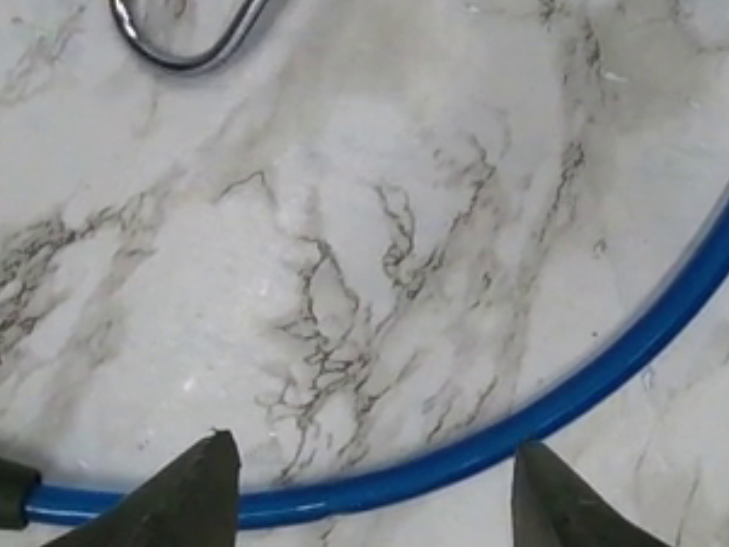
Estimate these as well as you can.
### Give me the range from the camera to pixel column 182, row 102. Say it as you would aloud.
Twenty-nine centimetres

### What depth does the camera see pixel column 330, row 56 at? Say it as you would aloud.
Twenty-nine centimetres

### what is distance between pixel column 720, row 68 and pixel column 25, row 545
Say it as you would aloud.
Twenty-six centimetres

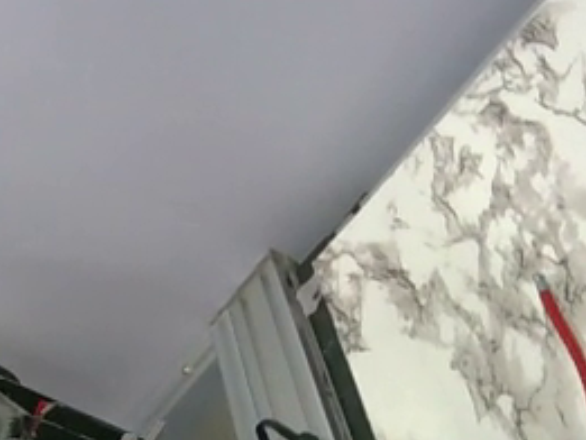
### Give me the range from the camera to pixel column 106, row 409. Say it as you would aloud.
Eighty-three centimetres

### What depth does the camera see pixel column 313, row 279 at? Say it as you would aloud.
Seventy-one centimetres

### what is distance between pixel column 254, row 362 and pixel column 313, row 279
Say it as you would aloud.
Eight centimetres

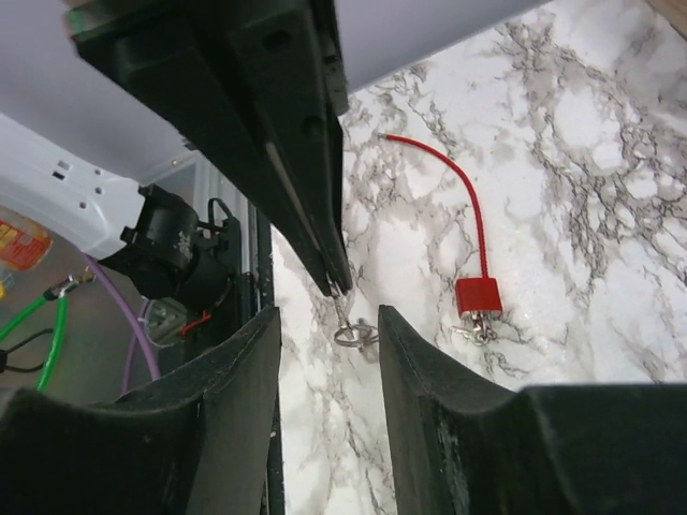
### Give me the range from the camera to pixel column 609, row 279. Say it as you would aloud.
Thirty-three centimetres

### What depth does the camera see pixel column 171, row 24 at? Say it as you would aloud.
Ten centimetres

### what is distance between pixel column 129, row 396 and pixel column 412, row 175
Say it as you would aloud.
Forty-two centimetres

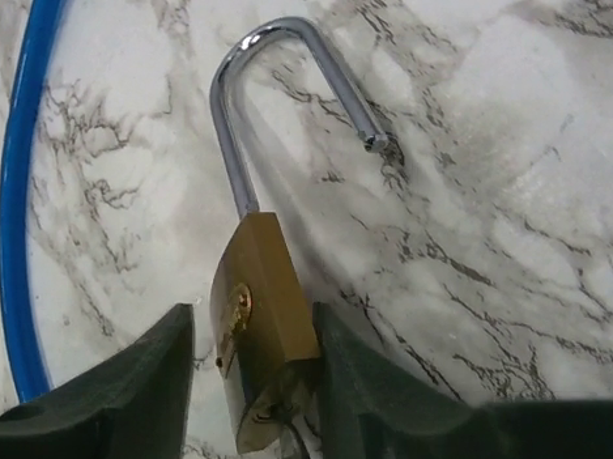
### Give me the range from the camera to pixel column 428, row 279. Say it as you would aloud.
Fifteen centimetres

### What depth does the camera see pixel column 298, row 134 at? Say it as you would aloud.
Eighteen centimetres

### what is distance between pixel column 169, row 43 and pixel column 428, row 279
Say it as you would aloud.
Fifteen centimetres

